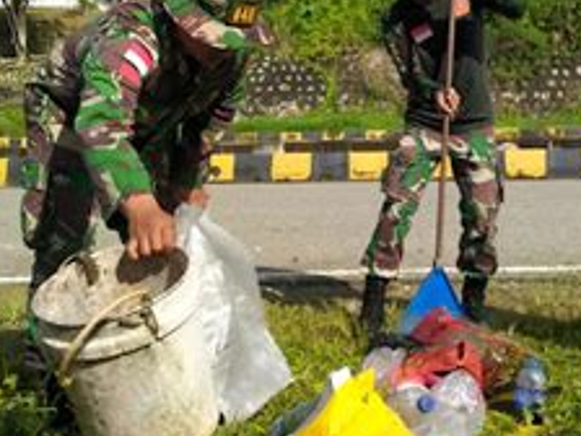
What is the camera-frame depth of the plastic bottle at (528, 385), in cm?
307.0
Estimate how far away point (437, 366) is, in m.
3.141
